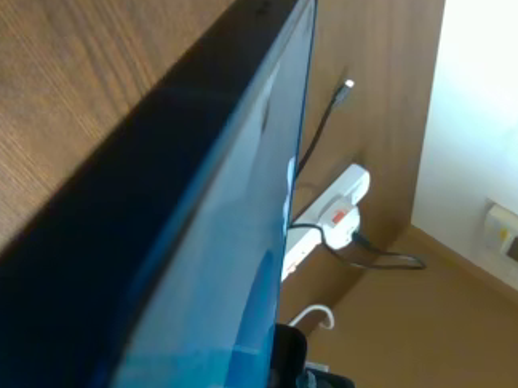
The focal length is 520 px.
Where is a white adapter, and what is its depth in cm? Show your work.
Location: (333, 214)
Edges: (307, 208), (345, 245)
Size in pixels = √((345 − 307)² + (245 − 208)²) = 53 px
Physical size ≈ 6.9 cm
Depth = focal length × physical size / size in pixels = 520 × 6.9 / 53 = 67.7 cm
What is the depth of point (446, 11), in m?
0.628
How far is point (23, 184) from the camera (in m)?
0.337
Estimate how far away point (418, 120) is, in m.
0.787
